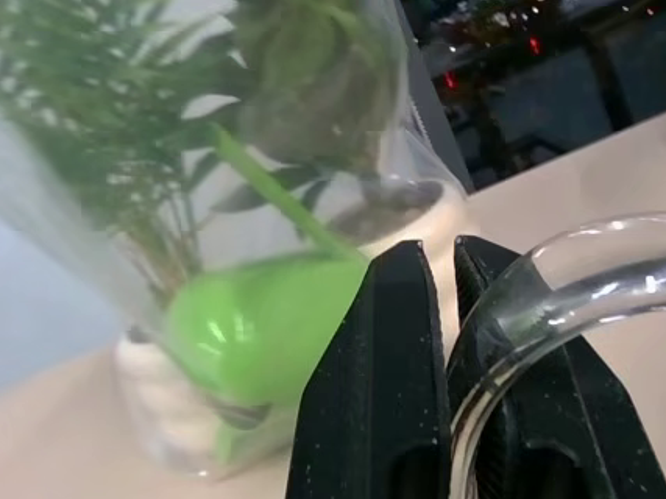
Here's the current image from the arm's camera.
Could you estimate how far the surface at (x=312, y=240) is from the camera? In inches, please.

Close to 10.2 inches.

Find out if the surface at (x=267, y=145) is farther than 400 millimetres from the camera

no

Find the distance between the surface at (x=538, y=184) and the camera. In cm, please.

I'd say 46.5 centimetres.

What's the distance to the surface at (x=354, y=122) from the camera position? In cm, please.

26.5 centimetres, roughly.

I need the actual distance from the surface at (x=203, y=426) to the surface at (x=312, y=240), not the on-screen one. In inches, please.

approx 3.7 inches

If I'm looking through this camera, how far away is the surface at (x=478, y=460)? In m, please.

About 0.069 metres from the camera.

